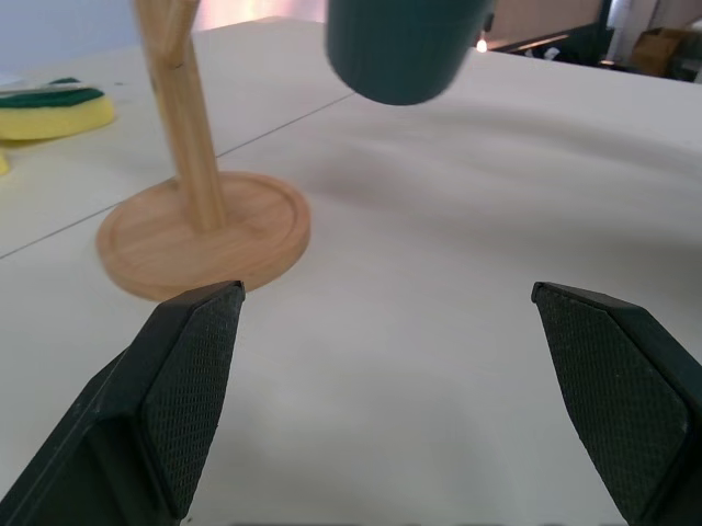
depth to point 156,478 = 62 mm
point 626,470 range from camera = 68 mm
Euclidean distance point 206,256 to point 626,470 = 234 mm
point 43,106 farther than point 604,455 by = 310 mm
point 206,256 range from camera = 259 mm
